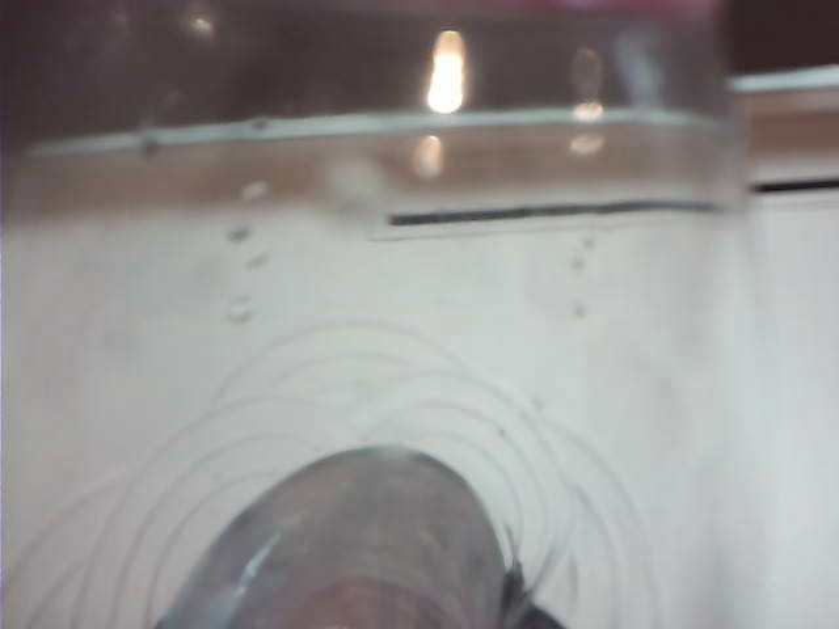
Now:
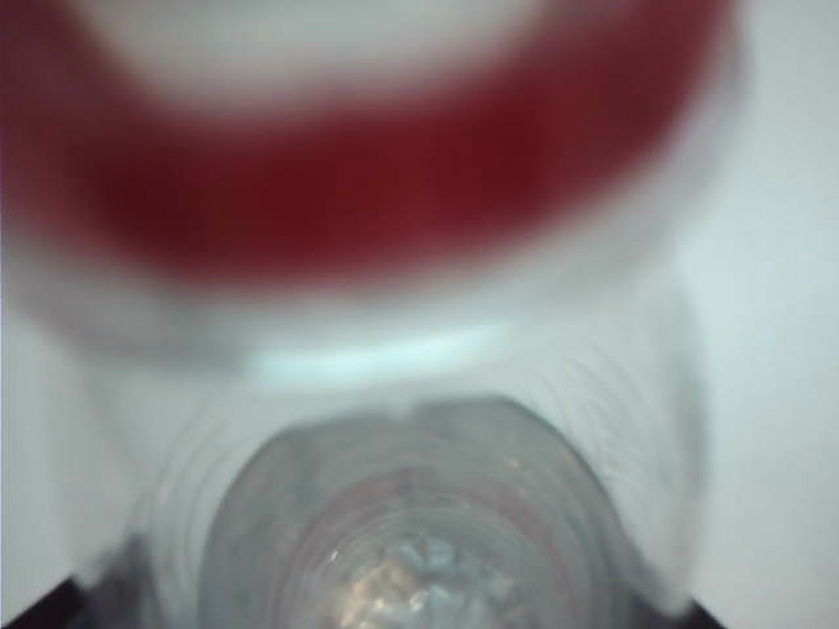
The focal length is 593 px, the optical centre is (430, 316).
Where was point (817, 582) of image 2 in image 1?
out of view
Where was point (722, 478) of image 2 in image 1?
out of view
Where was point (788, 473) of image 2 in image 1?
out of view
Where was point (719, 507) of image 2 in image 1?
out of view
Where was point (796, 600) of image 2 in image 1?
out of view
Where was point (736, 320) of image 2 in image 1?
out of view
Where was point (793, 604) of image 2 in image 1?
out of view
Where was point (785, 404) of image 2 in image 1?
out of view
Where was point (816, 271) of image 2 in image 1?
out of view
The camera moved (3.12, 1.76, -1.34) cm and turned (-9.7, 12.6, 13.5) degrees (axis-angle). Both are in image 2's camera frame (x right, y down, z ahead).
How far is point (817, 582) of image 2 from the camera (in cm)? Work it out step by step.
In image 1: out of view, so can't triangulate
Depth by eye ≈ 20.0 cm
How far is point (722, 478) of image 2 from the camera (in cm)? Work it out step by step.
In image 1: out of view, so can't triangulate
Depth by eye ≈ 22.3 cm
